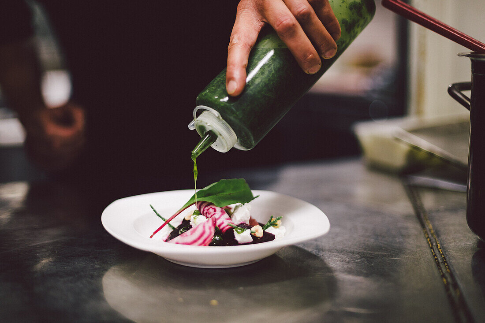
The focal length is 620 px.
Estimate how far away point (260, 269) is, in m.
0.603
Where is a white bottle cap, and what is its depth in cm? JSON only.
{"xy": [214, 126], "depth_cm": 60.8}
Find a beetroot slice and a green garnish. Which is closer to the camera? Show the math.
Beetroot slice: at (197, 234), depth ≈ 58.2 cm
Green garnish: at (218, 196), depth ≈ 64.1 cm
Comparison: 58.2 < 64.1
Closer to the camera: beetroot slice
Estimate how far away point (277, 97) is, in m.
0.626
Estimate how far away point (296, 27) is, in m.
0.608
